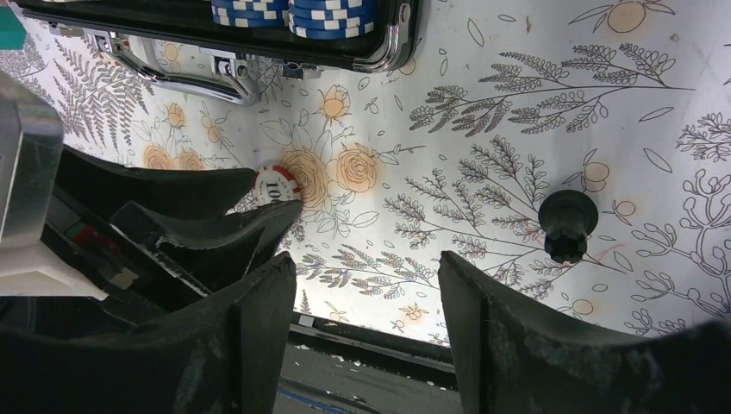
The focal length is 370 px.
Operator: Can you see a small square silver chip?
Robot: No.
Operator: Tell me how far into the scene the point at (605,296) sits, measured from the camera.
Robot: Roughly 178 millimeters.
